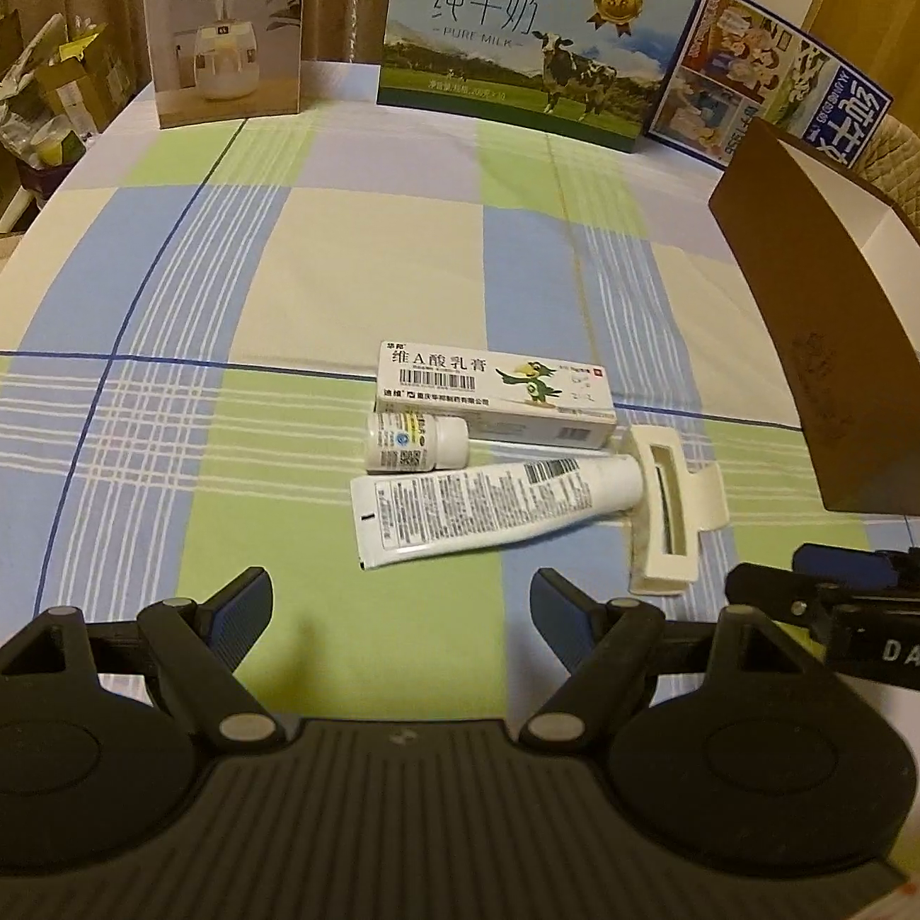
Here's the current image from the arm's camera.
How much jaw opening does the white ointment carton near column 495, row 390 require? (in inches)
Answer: My estimate is 1.8 in.
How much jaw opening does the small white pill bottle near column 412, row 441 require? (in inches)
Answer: My estimate is 1.0 in.
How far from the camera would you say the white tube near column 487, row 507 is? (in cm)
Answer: Around 24.4 cm.
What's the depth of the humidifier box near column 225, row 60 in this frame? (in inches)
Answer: 13.5 in.
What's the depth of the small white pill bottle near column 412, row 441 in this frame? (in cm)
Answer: The camera is 24.1 cm from the small white pill bottle near column 412, row 441.
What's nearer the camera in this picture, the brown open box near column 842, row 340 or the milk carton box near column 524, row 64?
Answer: the brown open box
